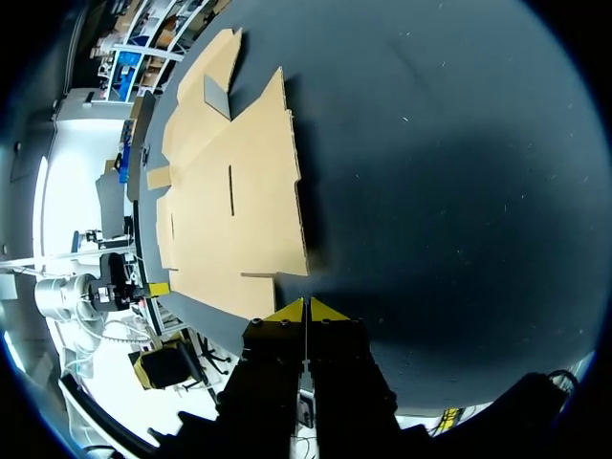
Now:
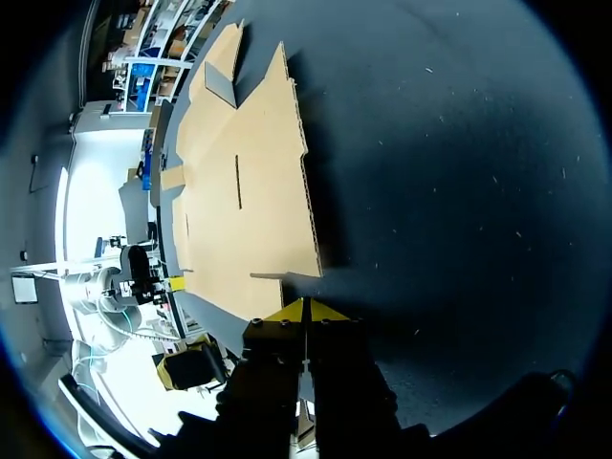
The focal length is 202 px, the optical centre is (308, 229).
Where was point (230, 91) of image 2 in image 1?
[225, 102]
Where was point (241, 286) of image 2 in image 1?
[231, 284]
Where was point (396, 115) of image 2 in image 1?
[377, 152]
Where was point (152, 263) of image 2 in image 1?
[128, 259]
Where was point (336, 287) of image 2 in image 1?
[322, 284]
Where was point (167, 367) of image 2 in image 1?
[144, 366]
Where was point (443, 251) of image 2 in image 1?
[404, 258]
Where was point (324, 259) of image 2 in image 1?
[312, 262]
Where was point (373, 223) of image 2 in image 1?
[352, 235]
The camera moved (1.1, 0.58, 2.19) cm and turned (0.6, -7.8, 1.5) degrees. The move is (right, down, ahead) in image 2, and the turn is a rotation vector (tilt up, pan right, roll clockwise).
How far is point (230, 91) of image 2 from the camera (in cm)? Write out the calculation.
In image 1: (225, 102)
Lens distortion: too large to triangulate
Depth ~ 14.3 cm
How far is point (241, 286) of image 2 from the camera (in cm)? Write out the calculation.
In image 1: (231, 284)
Lens distortion: small
With the camera's turn undone = (231, 284) rotated by (-0.6, 7.8, -1.5) degrees = (262, 286)
Shift in x = 262 - 241 = 21 px
Pixels from centre = 262 - 308 = -46 px
Depth = (focal length * move right - pixels from centre * move ahead) / shift = (202 * 1.1 - (-46) * 2.19) / 21 = (222.2 - (-100.74)) / 21 = 322.94 / 21 = 15.4 cm
